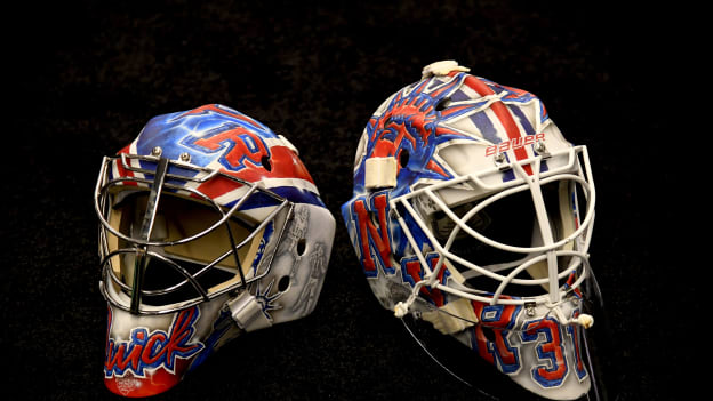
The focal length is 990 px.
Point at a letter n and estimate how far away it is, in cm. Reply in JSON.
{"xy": [374, 234], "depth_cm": 95.9}
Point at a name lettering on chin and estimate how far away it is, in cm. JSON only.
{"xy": [152, 346], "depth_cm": 93.4}
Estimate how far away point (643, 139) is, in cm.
119.1
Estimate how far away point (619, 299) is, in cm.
106.2
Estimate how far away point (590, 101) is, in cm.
123.0
